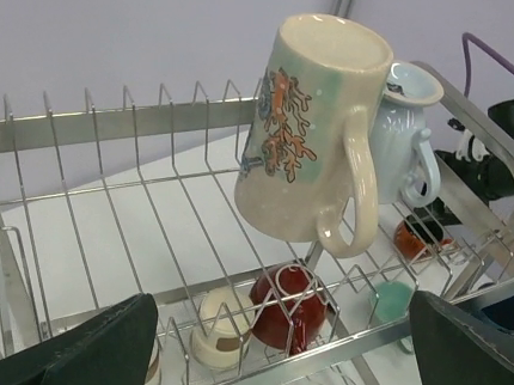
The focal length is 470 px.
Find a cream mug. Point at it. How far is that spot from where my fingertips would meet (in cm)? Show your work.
Where the fingertips would meet: at (281, 304), depth ≈ 14.9 cm
Cream mug: at (305, 160), depth ≈ 30.6 cm
Ahead = object depth - fingertip depth = 30.6 - 14.9 = 15.7 cm
Right of the fingertips ≈ 1.7 cm
Down from the fingertips ≈ -7.4 cm
Total distance = sqrt(ahead^2 + right^2 + down^2) = sqrt(15.7^2 + 1.7^2 + (-7.4)^2) = 17.4 cm
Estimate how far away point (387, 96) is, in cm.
34.8
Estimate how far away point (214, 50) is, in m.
0.818
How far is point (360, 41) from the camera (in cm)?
29.4
